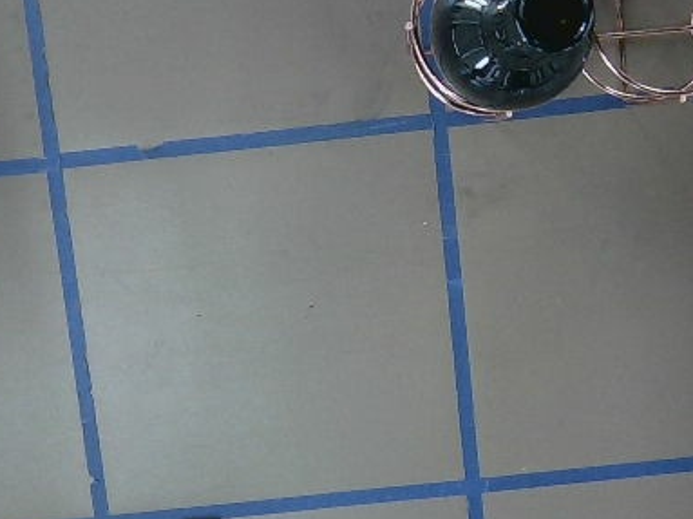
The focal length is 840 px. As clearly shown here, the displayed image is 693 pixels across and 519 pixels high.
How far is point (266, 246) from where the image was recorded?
1.775 ft

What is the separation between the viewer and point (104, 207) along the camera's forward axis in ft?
1.792

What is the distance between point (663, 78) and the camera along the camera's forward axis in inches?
19.78

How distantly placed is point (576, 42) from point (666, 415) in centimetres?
34.8

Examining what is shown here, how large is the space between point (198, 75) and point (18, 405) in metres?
0.246

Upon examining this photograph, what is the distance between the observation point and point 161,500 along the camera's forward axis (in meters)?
0.573

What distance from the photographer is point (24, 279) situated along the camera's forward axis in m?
0.558

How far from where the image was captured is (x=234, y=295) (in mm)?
548

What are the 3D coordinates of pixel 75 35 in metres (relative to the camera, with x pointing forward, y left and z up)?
(0.531, 0.169, 0.140)

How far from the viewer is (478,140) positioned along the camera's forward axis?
51.9 cm

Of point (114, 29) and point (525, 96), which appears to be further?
point (114, 29)

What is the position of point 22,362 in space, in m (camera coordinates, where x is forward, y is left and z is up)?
(0.567, 0.209, -0.066)

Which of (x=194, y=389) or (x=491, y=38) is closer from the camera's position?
(x=491, y=38)

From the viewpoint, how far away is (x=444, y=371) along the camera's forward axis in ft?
1.783

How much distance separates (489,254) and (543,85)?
191 mm

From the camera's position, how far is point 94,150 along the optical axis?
21.30 inches

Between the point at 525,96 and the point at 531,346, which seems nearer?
the point at 525,96

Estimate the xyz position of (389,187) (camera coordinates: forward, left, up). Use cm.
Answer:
(52.8, -2.8, 4.6)

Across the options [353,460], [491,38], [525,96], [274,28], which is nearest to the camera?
[491,38]

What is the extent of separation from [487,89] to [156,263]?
273 millimetres

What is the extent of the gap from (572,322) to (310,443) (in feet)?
0.618

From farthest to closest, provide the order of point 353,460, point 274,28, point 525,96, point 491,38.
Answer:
point 353,460 → point 274,28 → point 525,96 → point 491,38

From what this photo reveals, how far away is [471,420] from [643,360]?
0.387ft
